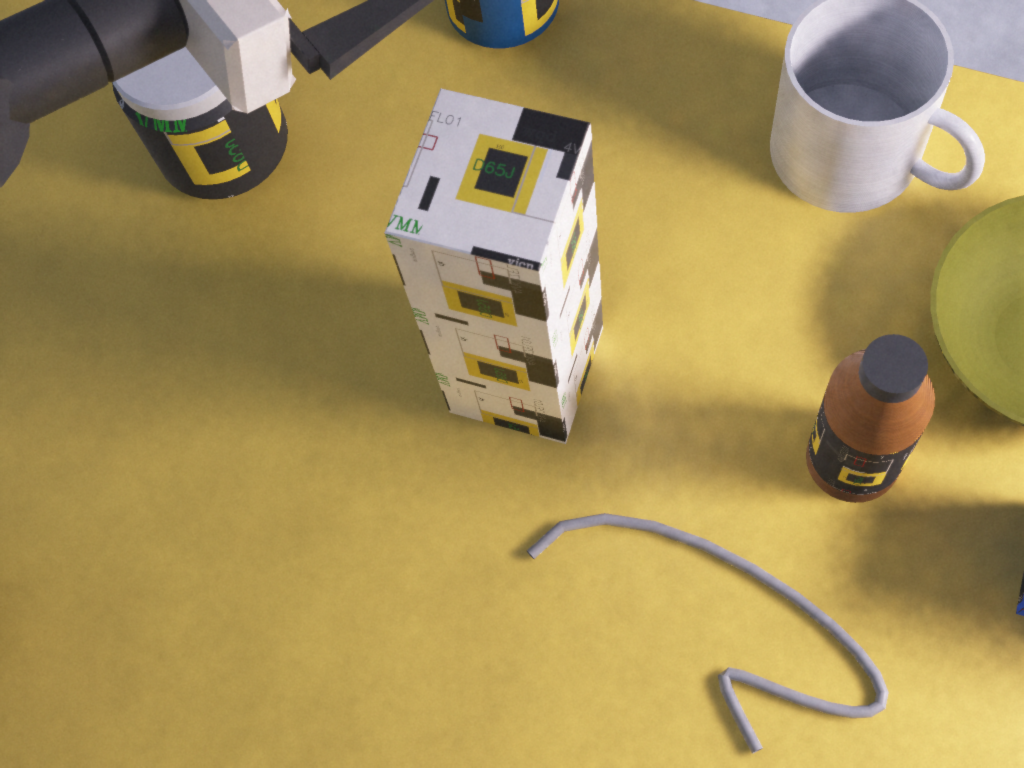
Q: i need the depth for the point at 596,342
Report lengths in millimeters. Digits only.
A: 812
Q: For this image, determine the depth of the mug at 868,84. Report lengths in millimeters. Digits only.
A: 860
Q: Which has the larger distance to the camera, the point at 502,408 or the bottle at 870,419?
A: point at 502,408
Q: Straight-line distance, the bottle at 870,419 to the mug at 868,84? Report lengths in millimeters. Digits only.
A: 279
